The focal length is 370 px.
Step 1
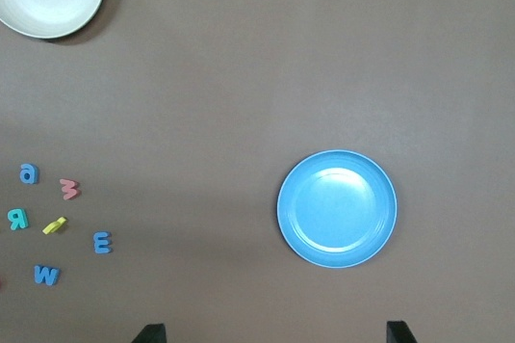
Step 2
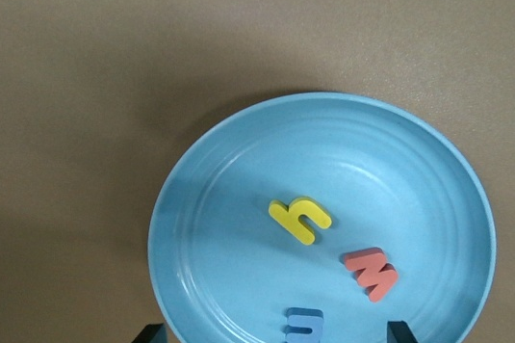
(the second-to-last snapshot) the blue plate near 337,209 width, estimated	198 millimeters.
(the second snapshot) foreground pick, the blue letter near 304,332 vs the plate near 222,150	The plate.
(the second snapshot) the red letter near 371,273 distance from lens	227 millimeters.
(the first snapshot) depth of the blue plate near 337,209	631 millimeters.
